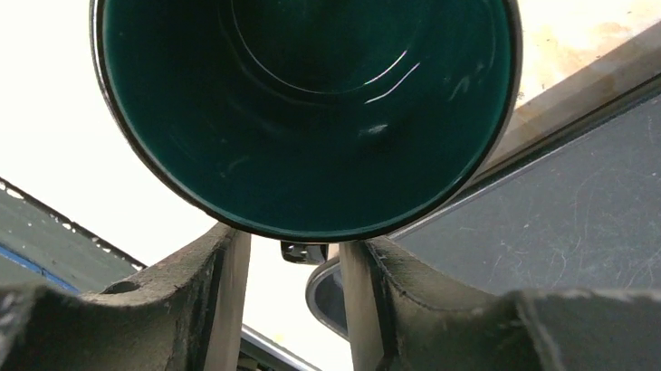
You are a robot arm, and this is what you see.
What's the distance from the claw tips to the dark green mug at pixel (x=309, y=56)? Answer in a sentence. The straight-line distance between the gripper tips and the dark green mug at pixel (x=309, y=56) is 5.9 cm.
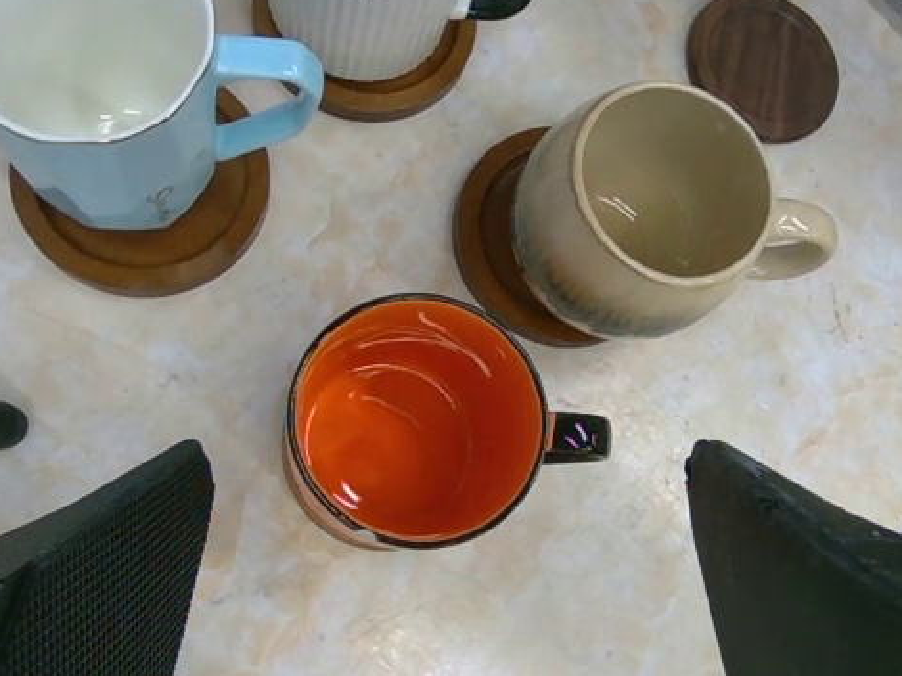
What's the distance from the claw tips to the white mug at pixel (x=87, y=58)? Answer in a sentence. The straight-line distance between the gripper tips and the white mug at pixel (x=87, y=58) is 26.4 cm.
